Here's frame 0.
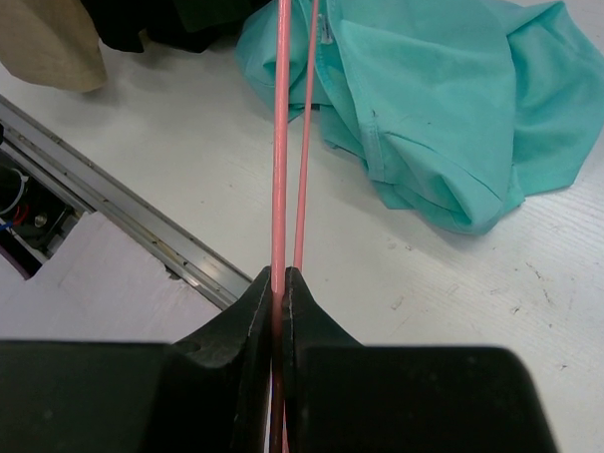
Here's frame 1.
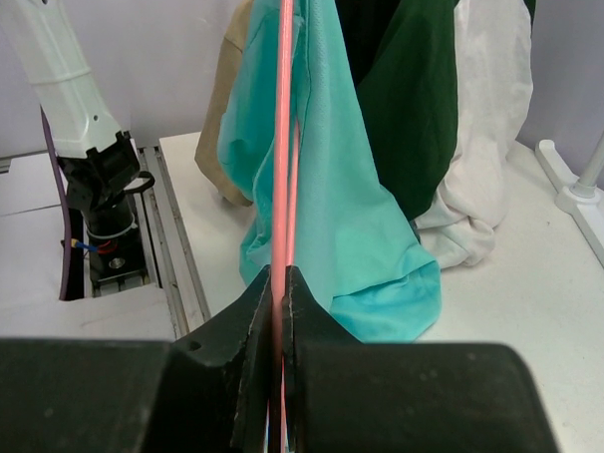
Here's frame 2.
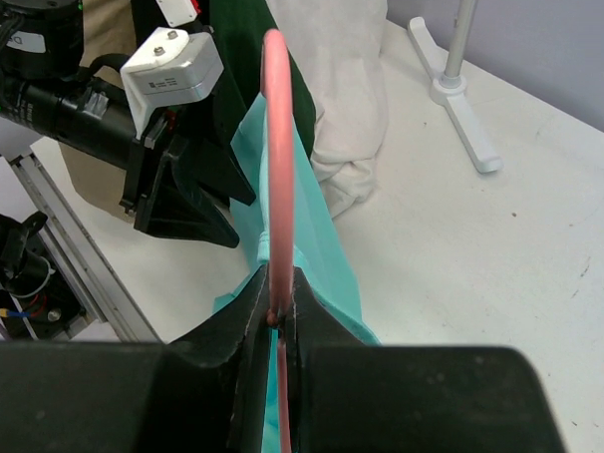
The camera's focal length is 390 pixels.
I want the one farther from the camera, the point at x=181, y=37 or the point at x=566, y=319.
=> The point at x=566, y=319.
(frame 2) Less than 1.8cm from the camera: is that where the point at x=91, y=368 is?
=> No.
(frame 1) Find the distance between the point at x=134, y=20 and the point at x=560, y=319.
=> 81cm.
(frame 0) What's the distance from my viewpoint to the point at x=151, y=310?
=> 42cm.
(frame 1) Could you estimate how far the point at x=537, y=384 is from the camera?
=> 40cm.
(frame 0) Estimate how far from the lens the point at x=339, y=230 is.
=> 38cm.
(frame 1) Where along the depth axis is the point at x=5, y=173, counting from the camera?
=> 70cm.
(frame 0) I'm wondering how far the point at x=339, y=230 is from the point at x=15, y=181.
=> 43cm.
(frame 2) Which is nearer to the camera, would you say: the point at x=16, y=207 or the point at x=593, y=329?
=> The point at x=593, y=329.
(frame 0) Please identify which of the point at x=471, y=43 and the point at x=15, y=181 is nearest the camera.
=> The point at x=471, y=43.
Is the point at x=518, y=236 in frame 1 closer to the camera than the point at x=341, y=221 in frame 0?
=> No.
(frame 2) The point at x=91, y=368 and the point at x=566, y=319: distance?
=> 58cm.
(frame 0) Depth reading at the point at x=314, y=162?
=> 42cm.
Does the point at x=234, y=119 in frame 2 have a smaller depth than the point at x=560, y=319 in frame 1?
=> Yes.
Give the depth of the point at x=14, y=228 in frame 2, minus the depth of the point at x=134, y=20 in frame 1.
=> -20cm.
